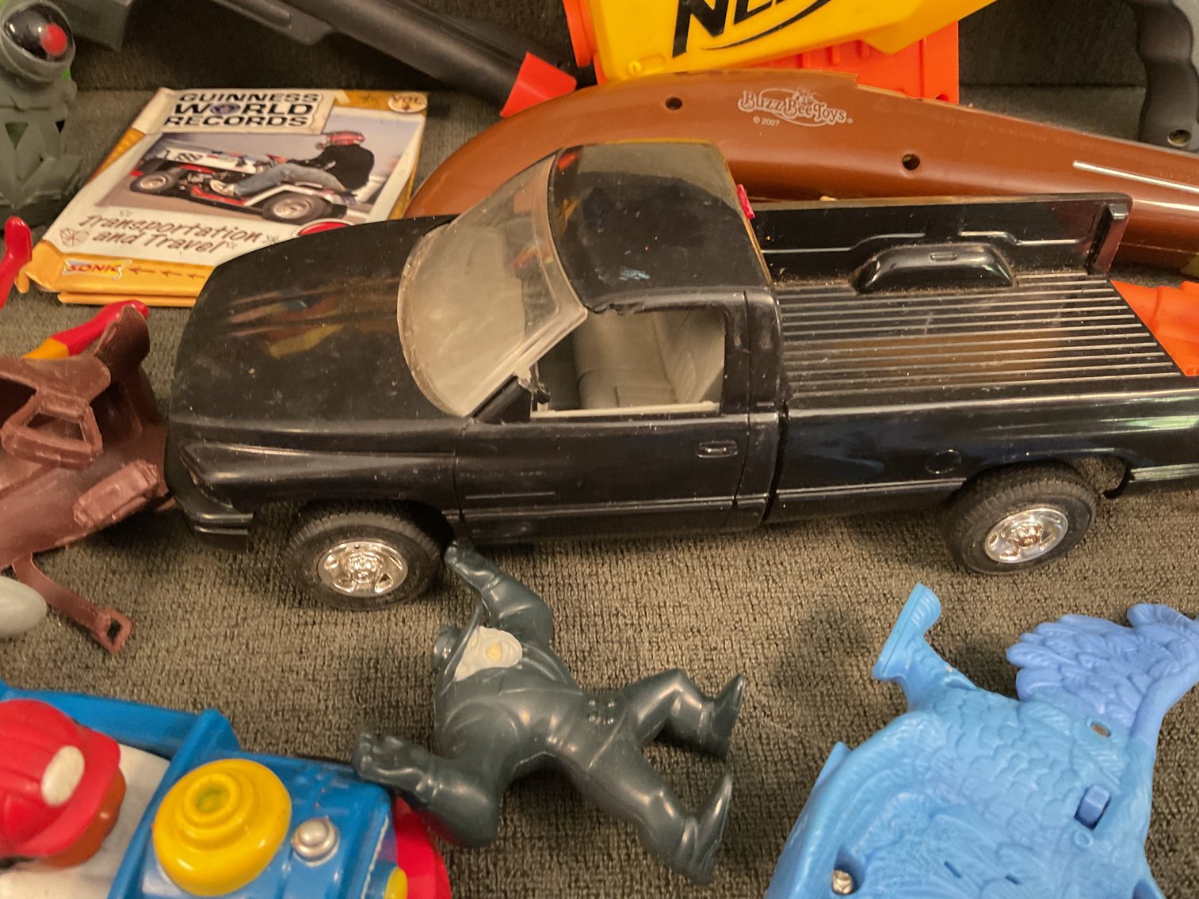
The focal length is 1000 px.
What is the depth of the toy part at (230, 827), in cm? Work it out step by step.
Endpoints: (152, 827), (288, 827)
Real size ~ 2.1 cm
Apparent size = 288 - 152 = 136 px
Depth = focal length * real size / apparent size = 1000 * 2.1 / 136 = 15.4 cm
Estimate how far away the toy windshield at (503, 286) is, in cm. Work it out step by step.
Endpoints: (556, 156), (447, 413)
Real size ~ 5.7 cm
Apparent size = sqrt((556 - 447)**2 + (413 - 156)**2) = 279 px
Depth = focal length * real size / apparent size = 1000 * 5.7 / 279 = 20.4 cm
